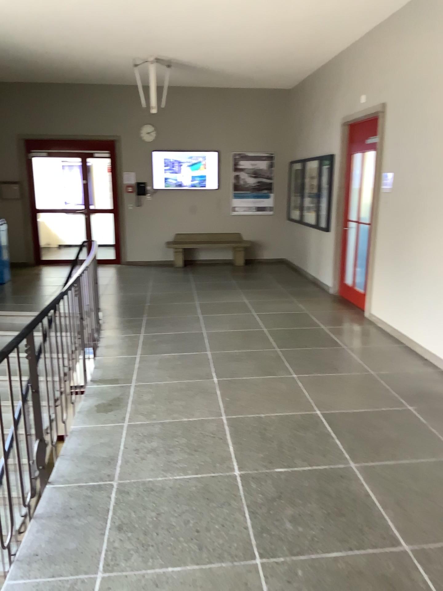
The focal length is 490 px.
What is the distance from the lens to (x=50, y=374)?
300cm

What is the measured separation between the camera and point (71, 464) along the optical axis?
2889 mm

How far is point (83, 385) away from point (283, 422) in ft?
5.46

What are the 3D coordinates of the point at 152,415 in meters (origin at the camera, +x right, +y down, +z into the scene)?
(-0.49, 0.90, 3.48)

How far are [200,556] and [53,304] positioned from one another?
1.79 m

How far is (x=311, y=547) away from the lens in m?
2.23

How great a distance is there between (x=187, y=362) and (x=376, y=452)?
1989 mm

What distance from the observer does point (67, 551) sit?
7.23 feet

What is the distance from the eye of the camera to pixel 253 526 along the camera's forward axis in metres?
2.37

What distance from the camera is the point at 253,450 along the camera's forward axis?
3.03 meters

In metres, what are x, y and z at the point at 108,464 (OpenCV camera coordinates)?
(-0.66, 1.03, 2.89)

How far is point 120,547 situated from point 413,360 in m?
3.25

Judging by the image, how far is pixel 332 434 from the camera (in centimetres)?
321

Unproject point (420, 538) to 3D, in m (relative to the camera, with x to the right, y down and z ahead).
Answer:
(0.93, 1.17, 2.29)

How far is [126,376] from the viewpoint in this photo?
165 inches

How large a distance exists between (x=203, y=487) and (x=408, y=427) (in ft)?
4.94

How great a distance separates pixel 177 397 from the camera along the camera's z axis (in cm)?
378
